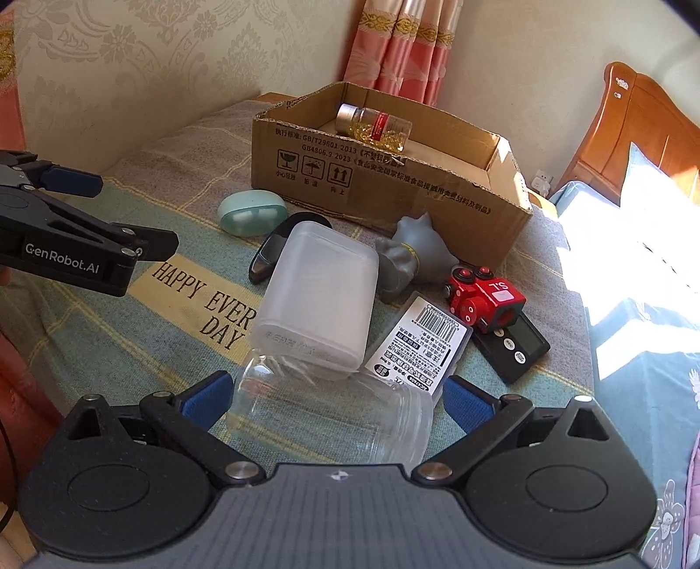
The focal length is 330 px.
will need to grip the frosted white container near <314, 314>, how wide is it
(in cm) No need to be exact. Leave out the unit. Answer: 6
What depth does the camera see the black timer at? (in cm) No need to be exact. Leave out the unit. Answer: 23
